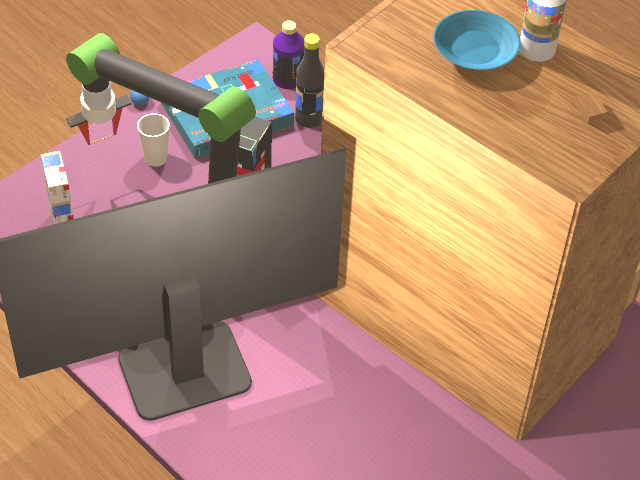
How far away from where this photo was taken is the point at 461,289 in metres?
2.54

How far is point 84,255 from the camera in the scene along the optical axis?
7.933 feet

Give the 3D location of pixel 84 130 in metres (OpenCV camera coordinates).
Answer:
(-0.464, -0.216, 2.928)

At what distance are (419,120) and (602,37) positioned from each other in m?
2.58

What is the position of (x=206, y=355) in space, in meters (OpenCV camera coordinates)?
(-0.213, 0.217, 2.791)

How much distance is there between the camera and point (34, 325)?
2.50 m

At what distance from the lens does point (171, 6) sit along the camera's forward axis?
4.80m

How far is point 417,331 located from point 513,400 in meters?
0.22

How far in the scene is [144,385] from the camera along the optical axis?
2743mm

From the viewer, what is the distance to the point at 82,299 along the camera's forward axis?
250.1 cm

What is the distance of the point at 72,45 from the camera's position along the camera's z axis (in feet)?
15.31

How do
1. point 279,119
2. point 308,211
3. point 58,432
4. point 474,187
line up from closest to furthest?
point 474,187 < point 308,211 < point 279,119 < point 58,432

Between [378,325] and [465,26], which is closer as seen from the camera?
[465,26]

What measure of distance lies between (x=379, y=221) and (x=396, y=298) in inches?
7.14

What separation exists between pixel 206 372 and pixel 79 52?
25.03 inches

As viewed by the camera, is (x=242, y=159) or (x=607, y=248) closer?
(x=607, y=248)

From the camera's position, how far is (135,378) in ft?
9.03
